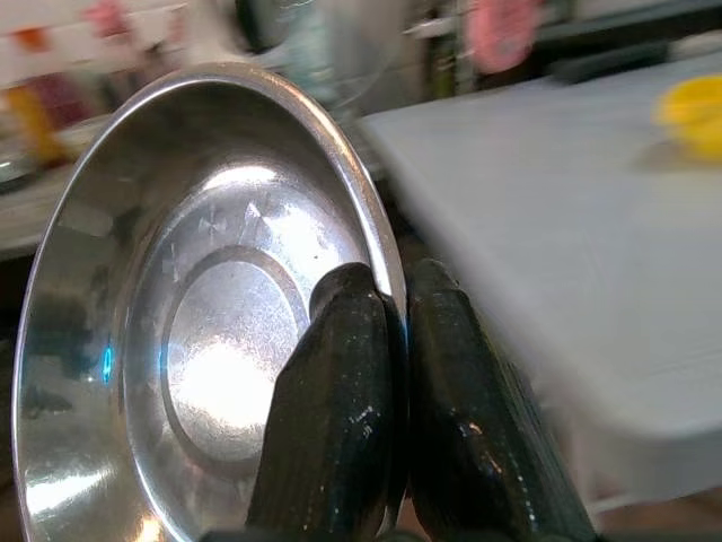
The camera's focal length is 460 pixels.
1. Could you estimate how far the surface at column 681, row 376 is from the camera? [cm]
About 19.3 centimetres.
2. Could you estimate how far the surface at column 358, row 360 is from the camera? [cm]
About 6.3 centimetres.
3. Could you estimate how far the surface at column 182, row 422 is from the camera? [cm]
About 15.9 centimetres.
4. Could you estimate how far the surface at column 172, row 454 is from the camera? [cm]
About 16.0 centimetres.
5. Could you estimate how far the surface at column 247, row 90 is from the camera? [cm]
About 11.1 centimetres.
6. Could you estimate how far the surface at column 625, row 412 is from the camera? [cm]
About 18.3 centimetres.
